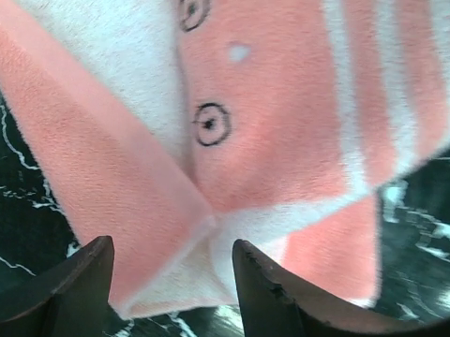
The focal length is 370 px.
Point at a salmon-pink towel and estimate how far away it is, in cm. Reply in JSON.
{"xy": [198, 113], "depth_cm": 17.6}
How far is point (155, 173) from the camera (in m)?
0.19
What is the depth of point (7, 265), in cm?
21.1
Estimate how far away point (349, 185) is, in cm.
15.7
